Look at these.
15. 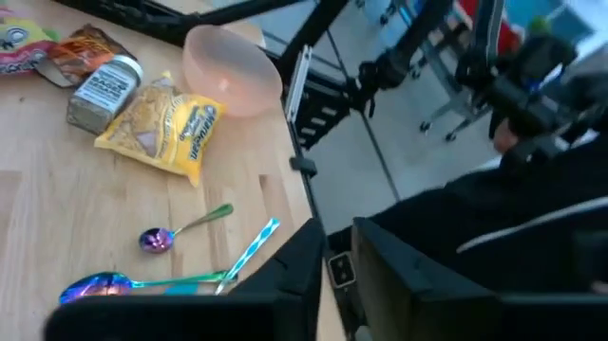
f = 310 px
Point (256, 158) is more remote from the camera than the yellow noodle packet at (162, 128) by 13.4 cm.
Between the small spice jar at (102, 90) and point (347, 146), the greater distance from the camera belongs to point (347, 146).
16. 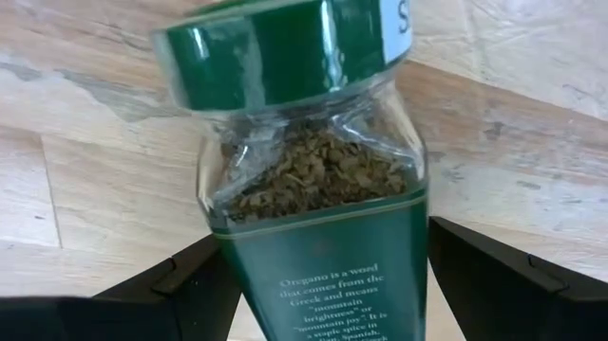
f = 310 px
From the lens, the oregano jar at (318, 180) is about 6.2 cm away.
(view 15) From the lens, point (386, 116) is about 314.9 cm away.
